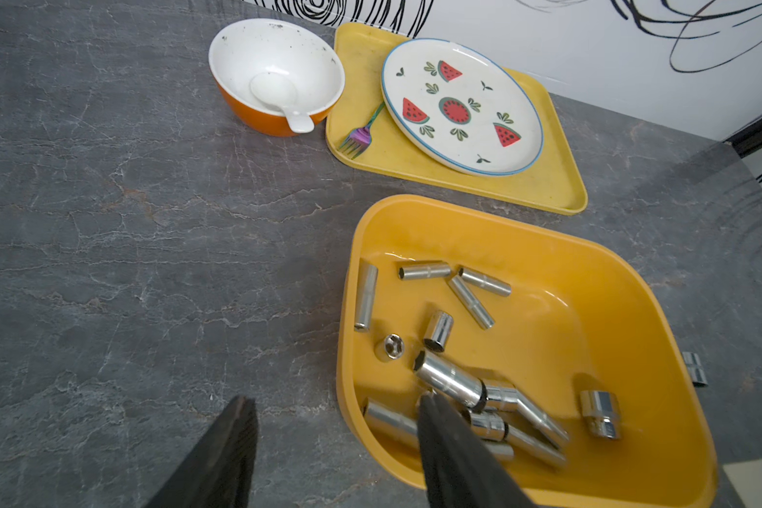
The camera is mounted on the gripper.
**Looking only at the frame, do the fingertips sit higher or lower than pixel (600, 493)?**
Higher.

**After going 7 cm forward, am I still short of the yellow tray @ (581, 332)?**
Yes.

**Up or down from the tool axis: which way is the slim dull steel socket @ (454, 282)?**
Down.

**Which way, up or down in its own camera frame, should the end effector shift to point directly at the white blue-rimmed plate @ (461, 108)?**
Up.

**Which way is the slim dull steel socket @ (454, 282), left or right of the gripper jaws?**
Right.

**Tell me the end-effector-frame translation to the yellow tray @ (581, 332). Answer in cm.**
Right: 21.9 cm; down: 12.4 cm; forward: 15.7 cm.

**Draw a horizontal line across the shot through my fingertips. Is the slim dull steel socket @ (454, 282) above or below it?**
Above.

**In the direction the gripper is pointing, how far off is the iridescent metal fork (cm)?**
26.8 cm.

